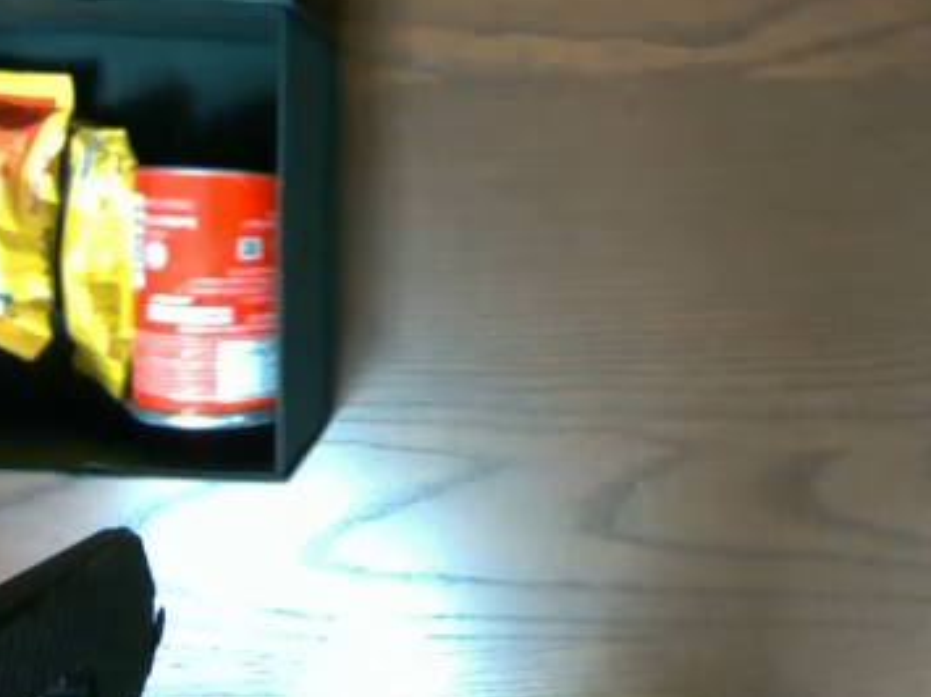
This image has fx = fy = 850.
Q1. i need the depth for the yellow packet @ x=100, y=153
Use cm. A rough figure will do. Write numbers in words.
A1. Thirty-five centimetres

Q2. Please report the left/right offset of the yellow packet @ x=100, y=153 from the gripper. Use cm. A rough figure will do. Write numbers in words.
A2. Left: nineteen centimetres

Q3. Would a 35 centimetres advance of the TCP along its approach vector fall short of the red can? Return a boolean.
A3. False

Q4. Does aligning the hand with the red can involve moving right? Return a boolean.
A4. False

